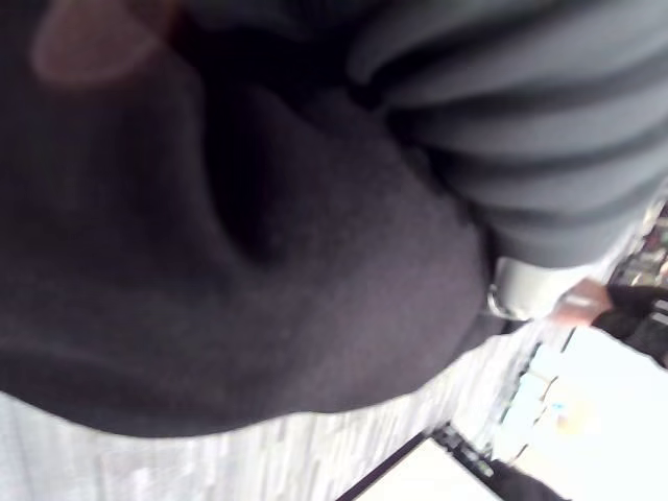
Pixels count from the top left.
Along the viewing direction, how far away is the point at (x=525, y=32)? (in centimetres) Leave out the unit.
7.8
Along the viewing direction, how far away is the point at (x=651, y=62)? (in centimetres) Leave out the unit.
8.1
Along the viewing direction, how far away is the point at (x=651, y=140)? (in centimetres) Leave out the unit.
9.0
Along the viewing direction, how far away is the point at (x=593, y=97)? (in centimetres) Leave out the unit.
8.2
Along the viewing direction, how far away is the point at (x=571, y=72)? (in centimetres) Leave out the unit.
8.0
